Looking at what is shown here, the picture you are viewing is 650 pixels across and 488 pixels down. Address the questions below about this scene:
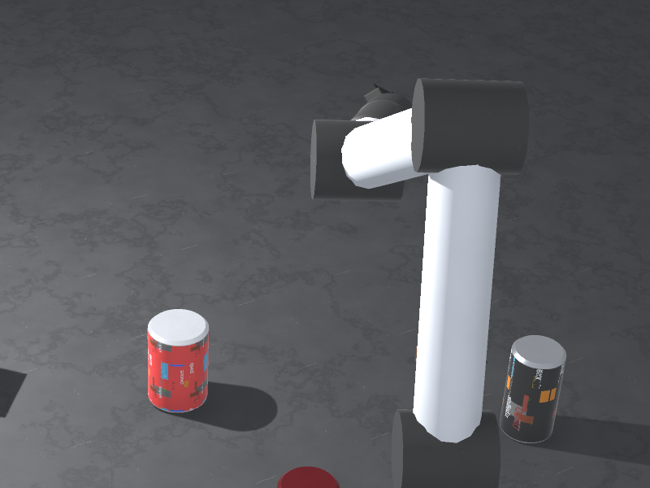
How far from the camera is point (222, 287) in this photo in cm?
202.2

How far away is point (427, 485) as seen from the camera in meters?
1.442

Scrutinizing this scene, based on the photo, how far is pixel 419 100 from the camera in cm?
136.8

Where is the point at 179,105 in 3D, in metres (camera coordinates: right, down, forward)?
(-0.248, -0.237, 2.480)

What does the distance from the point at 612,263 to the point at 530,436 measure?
0.457 metres

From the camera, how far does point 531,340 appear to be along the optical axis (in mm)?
1751

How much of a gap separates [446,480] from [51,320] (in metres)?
0.705

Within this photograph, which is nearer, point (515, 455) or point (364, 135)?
point (364, 135)

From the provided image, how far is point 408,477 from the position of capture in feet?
4.710

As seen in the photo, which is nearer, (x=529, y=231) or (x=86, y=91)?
(x=529, y=231)

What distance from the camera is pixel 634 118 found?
254.4cm

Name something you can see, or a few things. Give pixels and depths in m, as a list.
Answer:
- can [178,360]: 1.737 m

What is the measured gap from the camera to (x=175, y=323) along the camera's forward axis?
1.756 m

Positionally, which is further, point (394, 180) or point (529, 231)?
point (529, 231)

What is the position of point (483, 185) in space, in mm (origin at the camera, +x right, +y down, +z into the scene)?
(149, -56, 1367)

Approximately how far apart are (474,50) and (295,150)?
0.546 meters

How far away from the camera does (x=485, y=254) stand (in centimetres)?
139.1

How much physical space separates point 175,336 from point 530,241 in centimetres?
66.7
